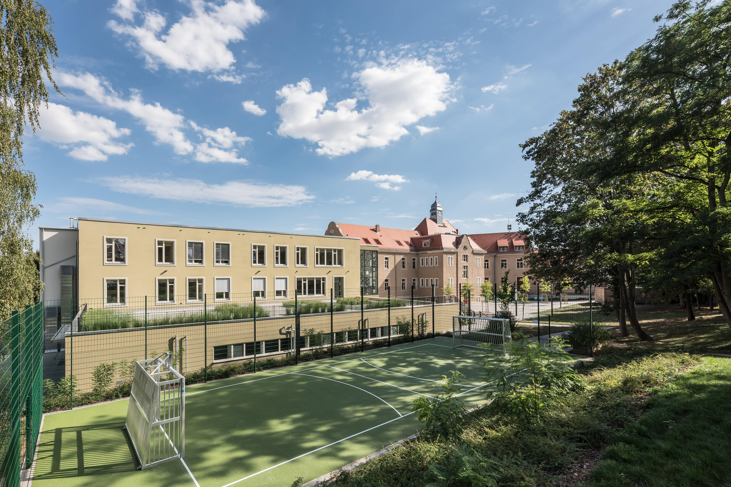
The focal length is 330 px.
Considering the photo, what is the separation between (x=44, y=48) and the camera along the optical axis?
1042 cm

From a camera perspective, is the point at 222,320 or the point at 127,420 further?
the point at 222,320

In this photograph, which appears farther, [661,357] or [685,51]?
[685,51]

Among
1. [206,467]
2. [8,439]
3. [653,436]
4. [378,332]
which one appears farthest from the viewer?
[378,332]

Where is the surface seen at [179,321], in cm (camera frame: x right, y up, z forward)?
(-755, -317, 1324)

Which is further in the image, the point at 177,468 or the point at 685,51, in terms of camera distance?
the point at 685,51

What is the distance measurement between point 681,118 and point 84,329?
22.5m

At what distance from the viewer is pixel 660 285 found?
1300cm

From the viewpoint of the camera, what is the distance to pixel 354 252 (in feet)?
108

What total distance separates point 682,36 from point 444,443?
16437mm

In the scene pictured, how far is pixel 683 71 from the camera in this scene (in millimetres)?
12382

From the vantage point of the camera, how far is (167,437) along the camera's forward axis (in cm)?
631

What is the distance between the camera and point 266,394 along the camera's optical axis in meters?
9.66

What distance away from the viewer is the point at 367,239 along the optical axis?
47525 millimetres

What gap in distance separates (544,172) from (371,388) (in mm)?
17059

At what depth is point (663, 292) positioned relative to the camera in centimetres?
3354

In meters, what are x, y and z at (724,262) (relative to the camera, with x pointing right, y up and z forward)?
(12.12, -0.67, 11.50)

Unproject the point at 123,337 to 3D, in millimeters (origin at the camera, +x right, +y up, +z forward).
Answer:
(-8791, -3414, 11796)

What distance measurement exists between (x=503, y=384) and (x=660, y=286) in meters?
11.1

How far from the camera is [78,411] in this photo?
833 centimetres

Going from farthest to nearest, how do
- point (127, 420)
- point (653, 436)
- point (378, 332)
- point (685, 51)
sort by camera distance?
1. point (378, 332)
2. point (685, 51)
3. point (127, 420)
4. point (653, 436)

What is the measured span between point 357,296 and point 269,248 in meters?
8.29

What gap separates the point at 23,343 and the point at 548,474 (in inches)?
287
